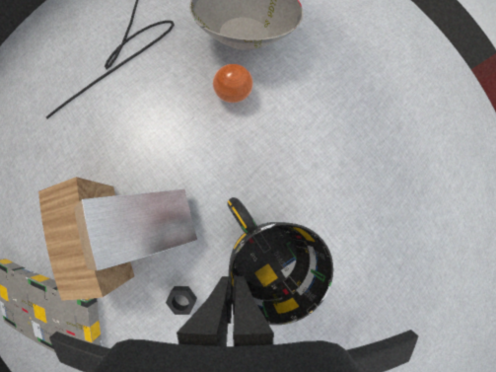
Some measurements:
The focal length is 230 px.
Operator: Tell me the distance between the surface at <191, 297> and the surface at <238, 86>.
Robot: 7.8 inches.
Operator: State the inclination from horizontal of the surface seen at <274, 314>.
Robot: 89 degrees.
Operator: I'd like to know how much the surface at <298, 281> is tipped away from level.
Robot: 85 degrees.
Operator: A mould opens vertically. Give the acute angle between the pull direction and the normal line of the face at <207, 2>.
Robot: 60 degrees.
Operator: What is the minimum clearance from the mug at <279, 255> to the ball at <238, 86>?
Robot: 3.7 inches.
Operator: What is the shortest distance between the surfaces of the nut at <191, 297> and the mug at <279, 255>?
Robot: 1.8 inches.
